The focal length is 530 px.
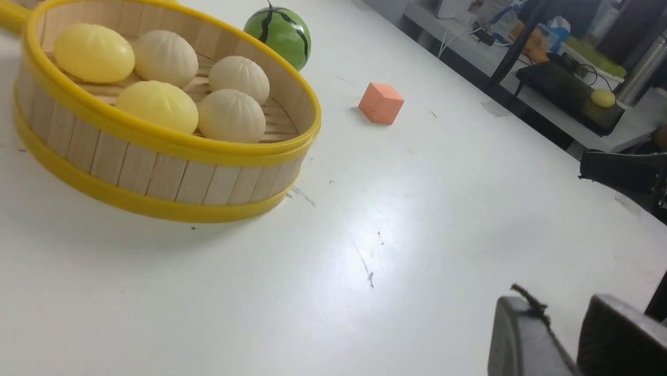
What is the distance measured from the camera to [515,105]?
1.250 metres

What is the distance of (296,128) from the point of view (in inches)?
19.03

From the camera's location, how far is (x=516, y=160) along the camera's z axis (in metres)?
0.774

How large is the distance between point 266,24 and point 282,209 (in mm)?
237

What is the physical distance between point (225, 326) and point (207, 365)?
30mm

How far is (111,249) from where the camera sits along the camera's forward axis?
1.088 ft

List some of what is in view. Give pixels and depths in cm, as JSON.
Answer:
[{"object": "basket", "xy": [147, 177], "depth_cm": 35.2}]

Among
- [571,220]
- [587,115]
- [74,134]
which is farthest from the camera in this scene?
[587,115]

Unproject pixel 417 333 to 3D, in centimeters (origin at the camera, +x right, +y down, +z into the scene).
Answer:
(6.1, 10.6, 38.7)

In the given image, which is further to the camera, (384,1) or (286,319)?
(384,1)

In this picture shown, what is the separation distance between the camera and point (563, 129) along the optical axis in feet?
3.914

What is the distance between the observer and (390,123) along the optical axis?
66.1cm

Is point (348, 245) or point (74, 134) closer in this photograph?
point (74, 134)

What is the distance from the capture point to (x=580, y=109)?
3.917ft

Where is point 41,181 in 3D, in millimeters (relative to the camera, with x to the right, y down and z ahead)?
(-187, -4, 352)

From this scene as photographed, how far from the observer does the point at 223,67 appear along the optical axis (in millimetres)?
464

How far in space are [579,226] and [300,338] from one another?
0.480m

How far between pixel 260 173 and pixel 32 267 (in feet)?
0.494
